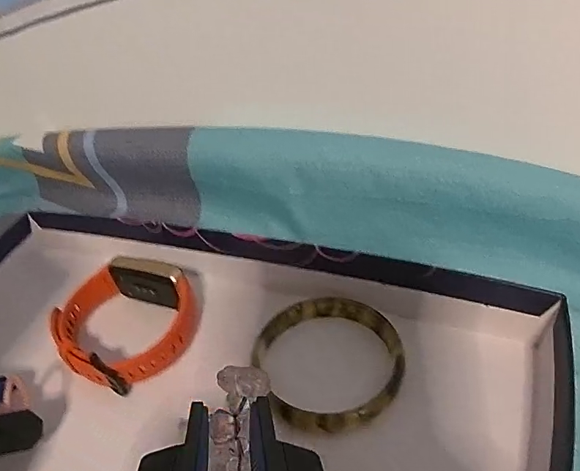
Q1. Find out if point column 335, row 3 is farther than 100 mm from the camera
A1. yes

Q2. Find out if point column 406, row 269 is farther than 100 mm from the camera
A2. yes

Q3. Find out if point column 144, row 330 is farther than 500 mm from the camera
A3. no

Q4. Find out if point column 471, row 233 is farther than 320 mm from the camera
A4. no

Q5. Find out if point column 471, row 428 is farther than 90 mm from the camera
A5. yes

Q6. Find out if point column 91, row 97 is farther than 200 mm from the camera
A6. yes

